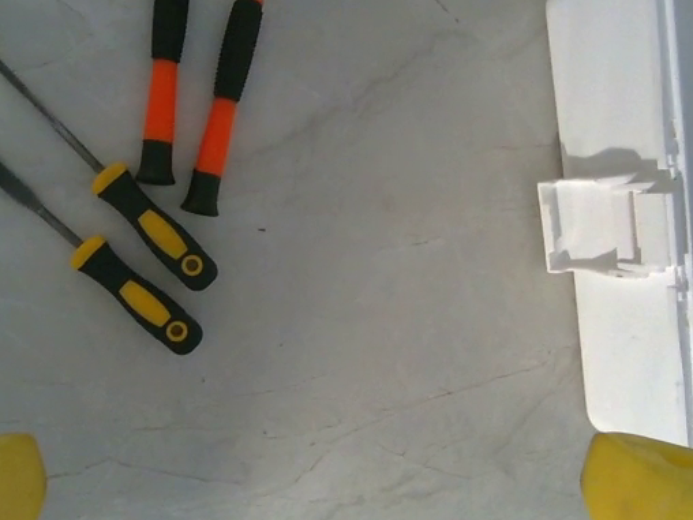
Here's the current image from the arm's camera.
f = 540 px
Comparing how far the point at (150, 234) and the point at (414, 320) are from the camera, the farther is the point at (414, 320).
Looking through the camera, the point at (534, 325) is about 29.7 centimetres away.
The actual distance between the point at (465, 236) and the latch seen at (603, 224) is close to 6.3 centimetres.
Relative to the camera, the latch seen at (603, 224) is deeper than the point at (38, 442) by 4.8 centimetres.
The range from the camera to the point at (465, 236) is 27.6 centimetres.
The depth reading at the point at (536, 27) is 28.0 centimetres.
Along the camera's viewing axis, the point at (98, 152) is 21.0 centimetres out.
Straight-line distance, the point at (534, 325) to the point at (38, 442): 24.7 centimetres.
